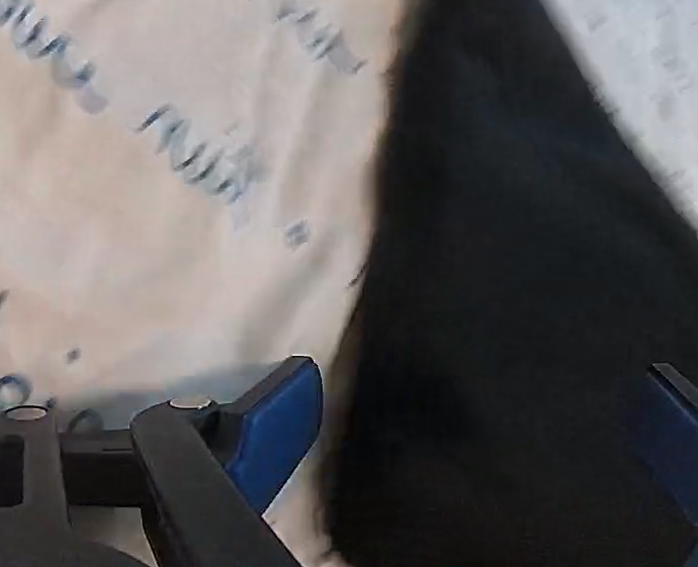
Prompt: Distance of the spot at (381,41) from the lens, in inches? Digits only.
Response: 8.8

Prompt: Estimate how far the spot at (642,273) lies from the spot at (491,275) in the physical scene. In inches, please. Digits only.
Response: 3.9

Prompt: For the spot at (424,168) and the spot at (74,102), whose distance to the camera is larger?
Response: spot at (424,168)

Prompt: How far does the camera sit from the spot at (491,275), in inches? Digits only.
Response: 7.6

Prompt: camera to the spot at (350,546) distance pls
In inches, please. Digits only.
Response: 5.9

Prompt: I wonder if the spot at (232,243) is further away from the camera than the spot at (642,273).
Response: no

Prompt: need distance the spot at (350,546) to the spot at (381,41)
In inches, please. Digits only.
Response: 5.8

Prompt: Measure the spot at (424,168) to the spot at (74,102), straight line. In inches, please. Digits only.
Response: 3.7

